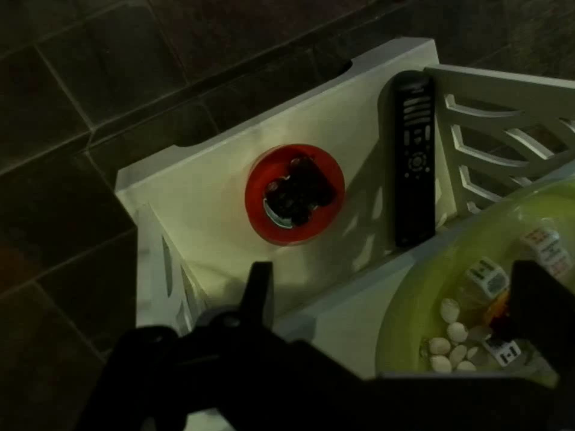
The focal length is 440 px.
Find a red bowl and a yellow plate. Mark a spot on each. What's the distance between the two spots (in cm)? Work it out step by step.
Red bowl: at (317, 223), depth: about 51.9 cm
Yellow plate: at (428, 296), depth: about 25.0 cm
Offset across the image: about 7.1 cm
Depth offset = 51.9 - 25.0 = 26.9 cm
Total distance = sqrt(offset across the image^2 + depth offset^2) = sqrt(7.1^2 + 26.9^2) = 27.8 cm
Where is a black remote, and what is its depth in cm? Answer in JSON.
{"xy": [416, 162], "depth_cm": 55.1}
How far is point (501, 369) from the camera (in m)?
0.28
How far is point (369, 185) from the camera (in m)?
0.57
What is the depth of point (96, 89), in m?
0.62
